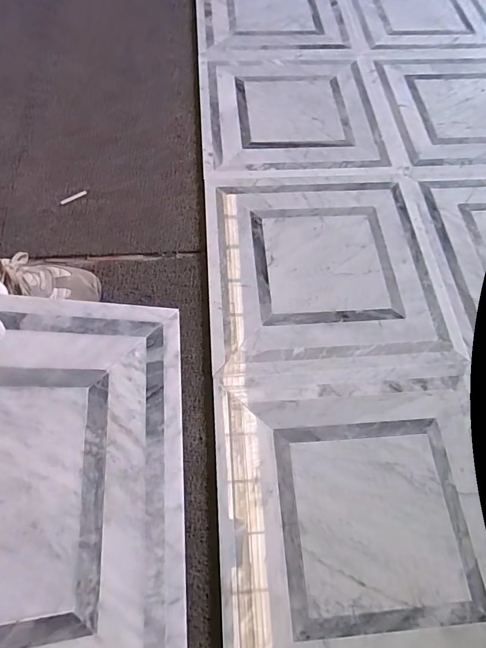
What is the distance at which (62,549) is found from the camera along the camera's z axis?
36.6 cm

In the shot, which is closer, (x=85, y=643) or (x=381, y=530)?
(x=85, y=643)

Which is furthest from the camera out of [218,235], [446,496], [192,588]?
[218,235]

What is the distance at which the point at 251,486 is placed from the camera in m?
0.52

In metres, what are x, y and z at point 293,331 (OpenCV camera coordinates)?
(0.080, 0.011, 0.636)

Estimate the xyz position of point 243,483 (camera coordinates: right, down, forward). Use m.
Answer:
(0.000, 0.208, 0.521)

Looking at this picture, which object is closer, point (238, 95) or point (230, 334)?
point (230, 334)

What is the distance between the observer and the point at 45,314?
0.44 meters

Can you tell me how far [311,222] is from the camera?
2.414ft

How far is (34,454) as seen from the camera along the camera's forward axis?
0.39m

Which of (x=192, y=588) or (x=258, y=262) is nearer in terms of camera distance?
(x=192, y=588)

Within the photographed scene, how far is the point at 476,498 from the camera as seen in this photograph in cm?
53.7

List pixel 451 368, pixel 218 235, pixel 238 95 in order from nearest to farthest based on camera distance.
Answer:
pixel 451 368, pixel 218 235, pixel 238 95

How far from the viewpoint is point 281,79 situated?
3.038 ft

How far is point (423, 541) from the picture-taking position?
0.51 m

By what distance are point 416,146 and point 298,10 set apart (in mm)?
575

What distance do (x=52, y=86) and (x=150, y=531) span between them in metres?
0.99

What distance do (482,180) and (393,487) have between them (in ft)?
2.10

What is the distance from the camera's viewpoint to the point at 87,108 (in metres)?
0.91

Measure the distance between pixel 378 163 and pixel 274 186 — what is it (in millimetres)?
224

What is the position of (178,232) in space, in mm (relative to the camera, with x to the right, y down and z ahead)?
(-117, -167, 728)

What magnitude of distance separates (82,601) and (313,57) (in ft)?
3.71

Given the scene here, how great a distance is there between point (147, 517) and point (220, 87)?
34.62 inches
